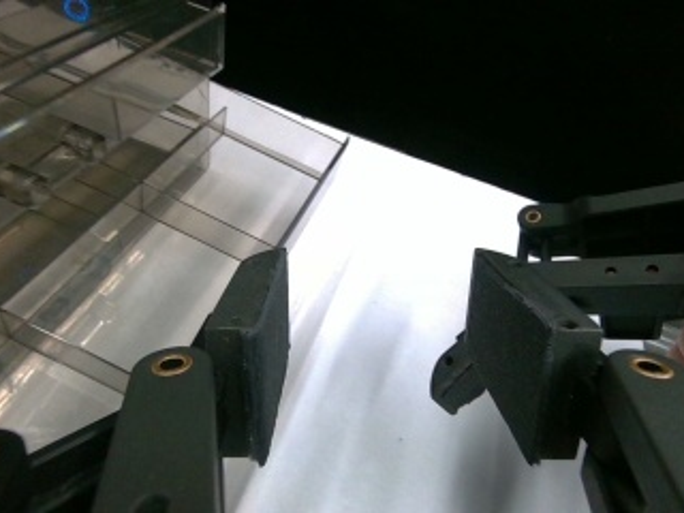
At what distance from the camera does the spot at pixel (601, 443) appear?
6.6 centimetres
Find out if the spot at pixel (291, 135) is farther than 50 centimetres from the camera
no
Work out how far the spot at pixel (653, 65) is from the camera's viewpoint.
50.9 centimetres
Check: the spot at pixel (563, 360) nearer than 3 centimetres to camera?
no
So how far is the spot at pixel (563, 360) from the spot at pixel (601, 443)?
1.3 centimetres
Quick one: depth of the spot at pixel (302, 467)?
18.1 centimetres
